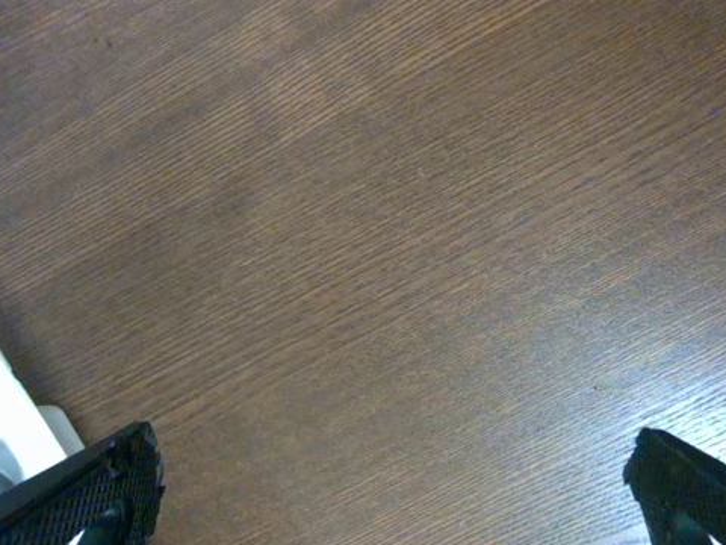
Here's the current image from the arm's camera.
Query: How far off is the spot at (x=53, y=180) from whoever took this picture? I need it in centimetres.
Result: ~26 centimetres.
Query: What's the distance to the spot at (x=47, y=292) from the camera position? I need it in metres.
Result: ~0.26 metres.
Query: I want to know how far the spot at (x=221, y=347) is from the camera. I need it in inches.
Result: ~10 inches.
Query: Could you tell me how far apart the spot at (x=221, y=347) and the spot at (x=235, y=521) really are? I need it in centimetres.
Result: ~9 centimetres.
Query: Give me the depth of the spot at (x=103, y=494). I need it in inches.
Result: ~3 inches.
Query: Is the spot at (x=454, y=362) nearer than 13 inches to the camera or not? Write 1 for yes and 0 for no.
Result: 1
